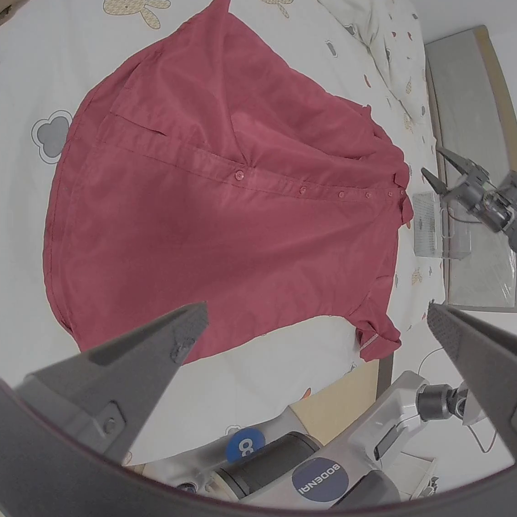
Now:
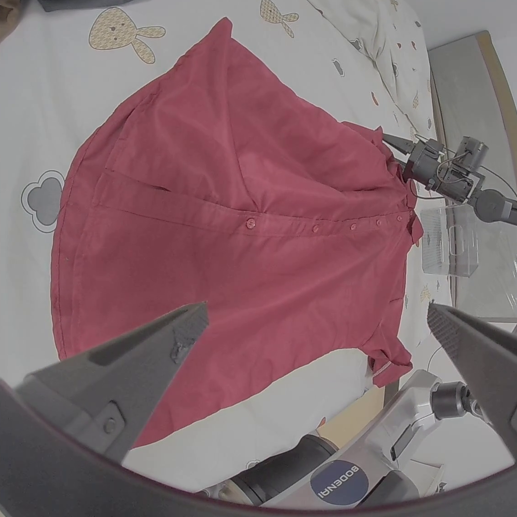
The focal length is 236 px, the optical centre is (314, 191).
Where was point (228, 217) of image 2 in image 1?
[218, 165]
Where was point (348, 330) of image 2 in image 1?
[335, 297]
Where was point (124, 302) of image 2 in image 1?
[114, 232]
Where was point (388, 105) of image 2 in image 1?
[381, 89]
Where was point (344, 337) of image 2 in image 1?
[330, 304]
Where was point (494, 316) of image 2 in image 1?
[488, 305]
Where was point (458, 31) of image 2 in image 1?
[456, 25]
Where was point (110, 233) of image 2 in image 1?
[109, 167]
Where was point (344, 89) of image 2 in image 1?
[336, 68]
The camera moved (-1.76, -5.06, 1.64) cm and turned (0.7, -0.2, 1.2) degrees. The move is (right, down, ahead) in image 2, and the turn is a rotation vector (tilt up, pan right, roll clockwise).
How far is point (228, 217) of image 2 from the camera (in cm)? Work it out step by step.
Match in image 1: (218, 165)
Lens distortion: small
Corrected for the turn = (218, 165) rotated by (-0.7, 0.2, -1.2) degrees = (219, 170)
Parallax in y = 170 - 217 = -47 px
Pixels from centre = 170 - 191 = -21 px
Depth = (focal length * move down - pixels from centre * move ahead) / parallax = (236 * (-5.06) - (-21) * 1.64) / (-47) = (-1194.16 - (-34.44)) / (-47) = -1159.72 / (-47) = 24.7 cm
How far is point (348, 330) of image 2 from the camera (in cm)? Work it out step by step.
Match in image 1: (335, 297)
Lens distortion: too large to triangulate
Depth by eye: about 36.1 cm
